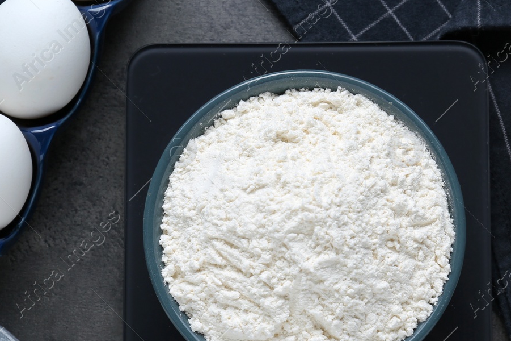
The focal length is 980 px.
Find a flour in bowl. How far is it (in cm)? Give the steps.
Pixel: (307, 231)
Opposite edges: (163, 269), (446, 198)
Apparent size = sqrt((446 - 163)**2 + (269 - 198)**2) = 292 px
Actual size ~ 11.3 cm
Distance = focal length * actual size / apparent size = 980 * 11.3 / 292 = 37.9 cm
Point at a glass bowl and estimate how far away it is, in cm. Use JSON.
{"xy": [199, 128], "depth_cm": 40.4}
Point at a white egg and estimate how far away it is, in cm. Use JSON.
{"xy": [33, 54], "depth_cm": 43.2}
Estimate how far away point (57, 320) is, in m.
0.484
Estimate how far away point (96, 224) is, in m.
0.486
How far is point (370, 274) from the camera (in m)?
0.369
